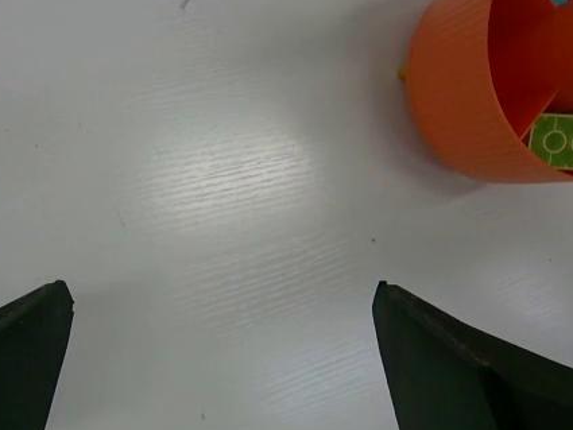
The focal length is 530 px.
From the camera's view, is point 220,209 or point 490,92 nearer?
point 490,92

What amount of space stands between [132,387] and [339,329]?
141 mm

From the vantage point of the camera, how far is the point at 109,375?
0.305m

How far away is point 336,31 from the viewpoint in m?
0.365

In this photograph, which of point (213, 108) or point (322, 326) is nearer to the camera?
point (213, 108)

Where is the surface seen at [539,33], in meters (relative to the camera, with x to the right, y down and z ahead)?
(0.143, -0.103, 0.314)

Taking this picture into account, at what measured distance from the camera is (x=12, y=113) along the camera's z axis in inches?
11.32

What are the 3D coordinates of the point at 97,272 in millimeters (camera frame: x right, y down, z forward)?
(-112, 34, 304)

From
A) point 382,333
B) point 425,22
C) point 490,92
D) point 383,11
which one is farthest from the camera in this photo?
point 383,11

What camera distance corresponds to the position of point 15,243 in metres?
0.287

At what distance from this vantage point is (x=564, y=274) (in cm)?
44.0

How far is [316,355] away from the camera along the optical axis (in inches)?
14.04

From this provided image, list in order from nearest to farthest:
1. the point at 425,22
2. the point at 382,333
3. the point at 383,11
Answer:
the point at 382,333, the point at 425,22, the point at 383,11

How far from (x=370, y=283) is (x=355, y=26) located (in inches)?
7.00

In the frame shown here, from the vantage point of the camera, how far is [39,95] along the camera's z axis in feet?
0.961

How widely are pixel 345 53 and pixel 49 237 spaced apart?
0.228 metres

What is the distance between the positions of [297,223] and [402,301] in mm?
226

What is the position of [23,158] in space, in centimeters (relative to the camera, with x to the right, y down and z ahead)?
(-14.9, -3.2, 28.9)

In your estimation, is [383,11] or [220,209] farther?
[383,11]

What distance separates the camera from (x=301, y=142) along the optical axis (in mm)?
354

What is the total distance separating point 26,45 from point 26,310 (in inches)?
8.99

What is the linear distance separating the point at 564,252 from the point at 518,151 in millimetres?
175

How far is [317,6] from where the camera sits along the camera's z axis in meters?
0.360
